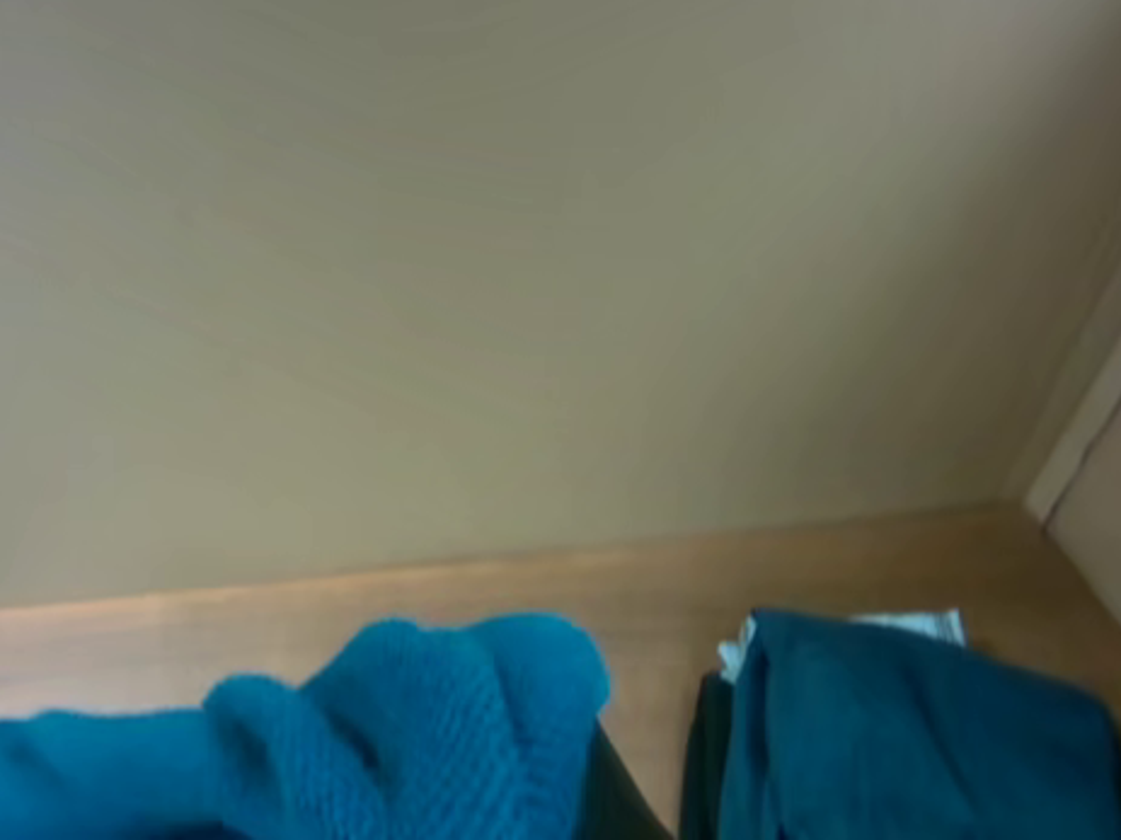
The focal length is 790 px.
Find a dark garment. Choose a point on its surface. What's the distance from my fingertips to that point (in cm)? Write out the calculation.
Where the fingertips would meet: pixel (523, 690), depth ≈ 9.5 cm
Dark garment: pixel (911, 741), depth ≈ 55.3 cm
Ahead = object depth - fingertip depth = 55.3 - 9.5 = 45.8 cm
Right of the fingertips ≈ 27.5 cm
Down from the fingertips ≈ 20.6 cm
Distance = √(ahead² + right² + down²) = √(45.8² + 27.5² + 20.6²) = 57.3 cm
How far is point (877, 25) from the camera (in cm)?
51.4
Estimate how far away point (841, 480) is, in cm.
80.0
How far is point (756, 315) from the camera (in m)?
0.661
